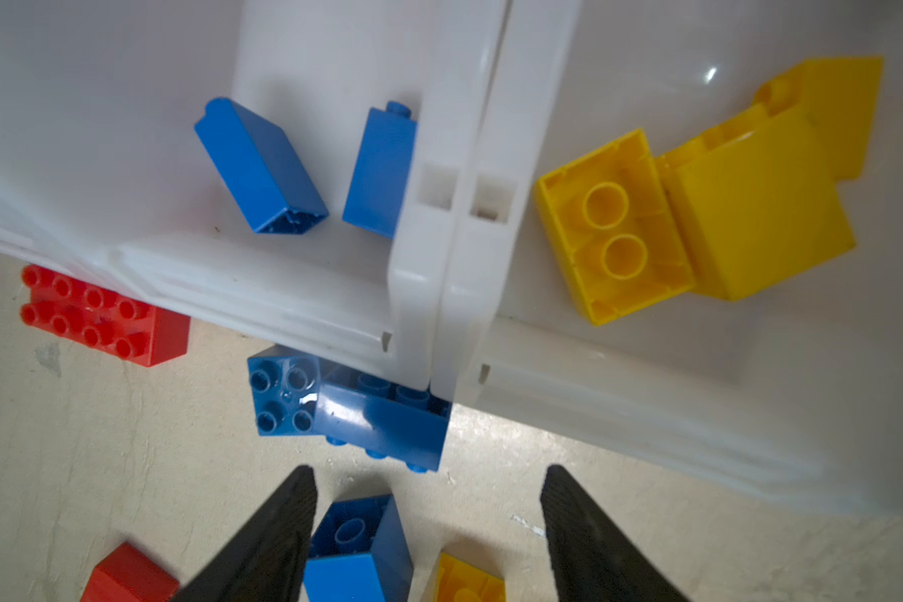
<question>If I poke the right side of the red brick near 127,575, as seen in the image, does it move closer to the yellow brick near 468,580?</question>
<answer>no</answer>
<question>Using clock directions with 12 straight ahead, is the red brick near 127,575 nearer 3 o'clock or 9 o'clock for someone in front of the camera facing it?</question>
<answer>3 o'clock</answer>
